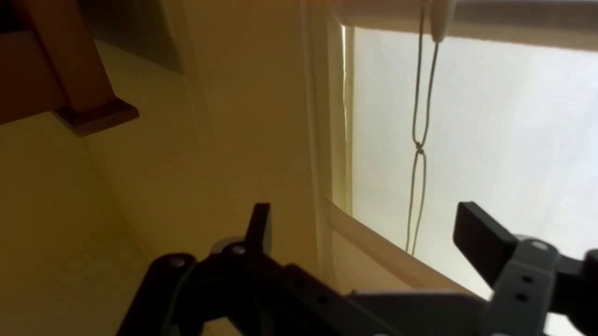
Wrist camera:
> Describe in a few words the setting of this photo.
Indoors, beside a covered window
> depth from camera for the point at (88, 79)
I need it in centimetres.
approx. 34.3 centimeters
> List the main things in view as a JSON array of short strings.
["black gripper fingers", "window shade", "hanging cord", "window frame", "wall", "reddish-brown wooden piece"]
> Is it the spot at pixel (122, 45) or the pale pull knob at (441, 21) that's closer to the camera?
the pale pull knob at (441, 21)
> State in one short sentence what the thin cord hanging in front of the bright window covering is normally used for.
It is normally pulled to raise or lower a window blind or shade.
